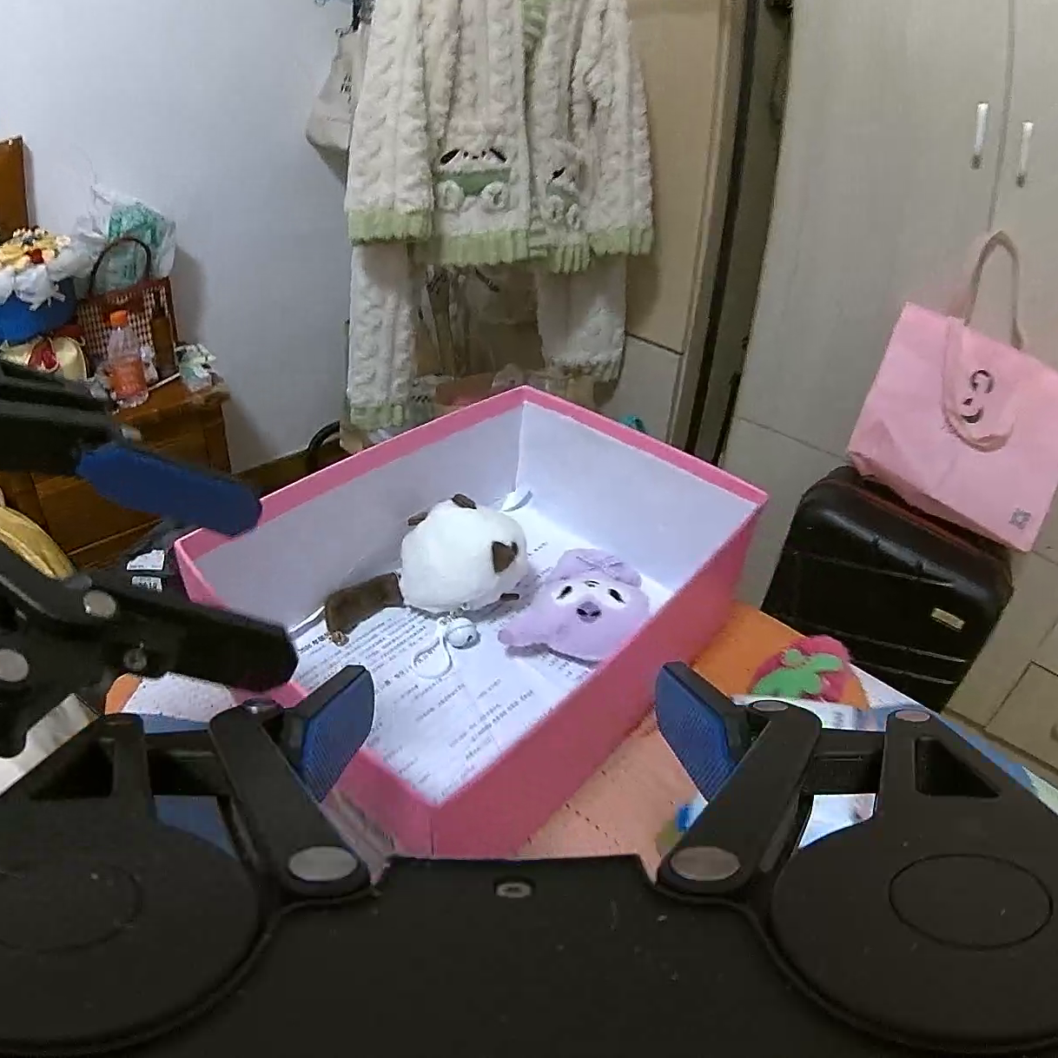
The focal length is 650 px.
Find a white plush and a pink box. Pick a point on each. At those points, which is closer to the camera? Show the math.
White plush: pixel (446, 553), depth ~ 39.5 cm
Pink box: pixel (625, 491), depth ~ 45.4 cm
Comparison: 39.5 < 45.4
Answer: white plush
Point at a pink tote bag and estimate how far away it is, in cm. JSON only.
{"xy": [968, 428], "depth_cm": 72.1}
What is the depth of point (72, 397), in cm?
16.7
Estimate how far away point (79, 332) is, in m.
1.00
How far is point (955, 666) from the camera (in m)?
0.75
